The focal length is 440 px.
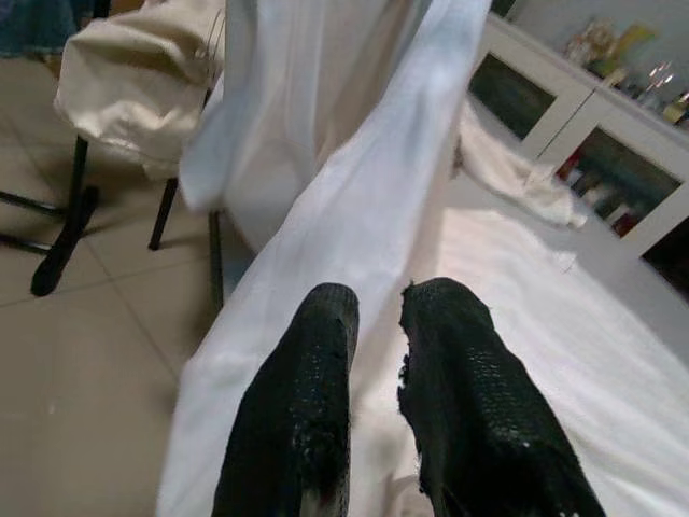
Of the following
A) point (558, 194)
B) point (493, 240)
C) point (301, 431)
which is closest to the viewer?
point (301, 431)

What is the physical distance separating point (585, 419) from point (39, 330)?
0.974 m

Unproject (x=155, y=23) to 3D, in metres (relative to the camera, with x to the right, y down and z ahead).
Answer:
(-0.168, -0.205, 0.386)

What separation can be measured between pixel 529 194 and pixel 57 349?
0.921 meters

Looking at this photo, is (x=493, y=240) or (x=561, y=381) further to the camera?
(x=493, y=240)

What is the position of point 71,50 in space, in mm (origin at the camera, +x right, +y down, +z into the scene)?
(-250, -186, 398)

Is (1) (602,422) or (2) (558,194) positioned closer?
(1) (602,422)

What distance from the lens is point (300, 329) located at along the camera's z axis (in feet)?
0.252

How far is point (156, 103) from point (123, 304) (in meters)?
0.721

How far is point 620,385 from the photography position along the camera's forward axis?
38.1 cm

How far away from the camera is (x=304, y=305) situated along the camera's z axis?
0.090m

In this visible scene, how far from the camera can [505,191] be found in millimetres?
630

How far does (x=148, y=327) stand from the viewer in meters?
1.000

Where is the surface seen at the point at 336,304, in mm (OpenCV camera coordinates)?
(-2, 10, 89)

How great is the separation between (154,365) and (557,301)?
2.702ft

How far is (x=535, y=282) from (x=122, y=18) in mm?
464

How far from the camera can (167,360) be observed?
96.1cm

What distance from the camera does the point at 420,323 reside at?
0.086 metres

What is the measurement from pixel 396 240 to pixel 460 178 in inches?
19.34

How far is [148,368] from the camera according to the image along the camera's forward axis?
3.031 feet

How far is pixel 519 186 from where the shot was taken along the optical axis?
0.642m

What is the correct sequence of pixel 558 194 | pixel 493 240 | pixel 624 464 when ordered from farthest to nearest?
pixel 558 194 > pixel 493 240 > pixel 624 464

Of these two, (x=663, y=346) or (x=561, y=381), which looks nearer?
(x=561, y=381)
